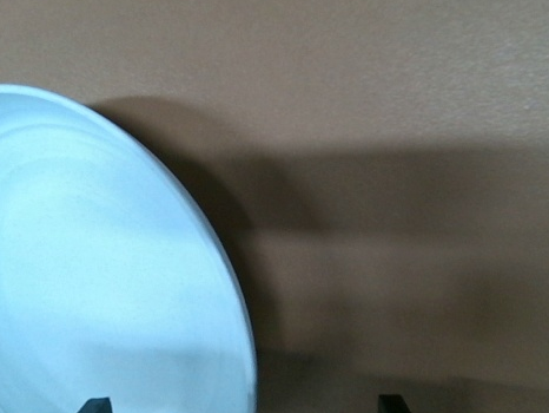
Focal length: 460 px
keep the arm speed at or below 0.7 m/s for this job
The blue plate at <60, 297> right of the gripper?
nope
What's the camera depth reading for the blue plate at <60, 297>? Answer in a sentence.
The depth is 8.4 inches.
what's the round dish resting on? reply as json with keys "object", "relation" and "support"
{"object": "plate", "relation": "on", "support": "brown surface"}
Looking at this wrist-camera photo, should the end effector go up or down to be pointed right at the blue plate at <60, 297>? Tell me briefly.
Up in the wrist-cam view.
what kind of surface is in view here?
a plain brown tabletop-like surface
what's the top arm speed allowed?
0.7 m/s
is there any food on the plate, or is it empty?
the part in view is empty
